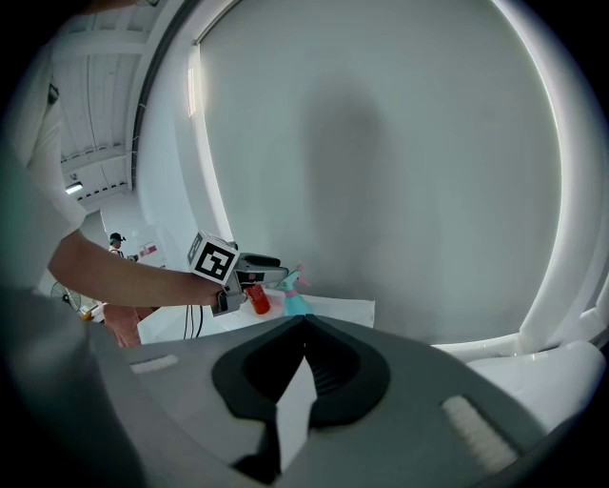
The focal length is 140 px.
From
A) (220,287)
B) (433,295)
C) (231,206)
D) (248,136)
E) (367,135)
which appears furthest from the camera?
(231,206)

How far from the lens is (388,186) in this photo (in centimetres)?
36.7

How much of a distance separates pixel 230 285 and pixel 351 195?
405mm

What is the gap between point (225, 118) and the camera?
505mm

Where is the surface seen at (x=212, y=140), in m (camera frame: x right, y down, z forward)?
(-0.494, -0.550, 0.592)

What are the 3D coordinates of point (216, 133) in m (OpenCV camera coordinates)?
(-0.457, -0.565, 0.564)

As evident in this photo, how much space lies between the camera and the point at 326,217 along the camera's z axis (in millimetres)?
491

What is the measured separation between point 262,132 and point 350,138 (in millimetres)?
342

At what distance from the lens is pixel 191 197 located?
0.60 metres

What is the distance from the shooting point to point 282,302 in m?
0.52

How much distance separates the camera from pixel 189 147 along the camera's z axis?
55.8 cm

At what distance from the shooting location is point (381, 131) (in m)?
0.31

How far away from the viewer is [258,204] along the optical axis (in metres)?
0.61

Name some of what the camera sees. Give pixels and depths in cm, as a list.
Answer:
- bottle [293, 302]: 38.5 cm

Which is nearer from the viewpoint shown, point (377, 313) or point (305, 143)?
point (305, 143)

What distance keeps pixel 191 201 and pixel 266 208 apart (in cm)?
41.9

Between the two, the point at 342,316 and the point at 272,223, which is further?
the point at 272,223

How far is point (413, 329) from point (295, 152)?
86.0 centimetres
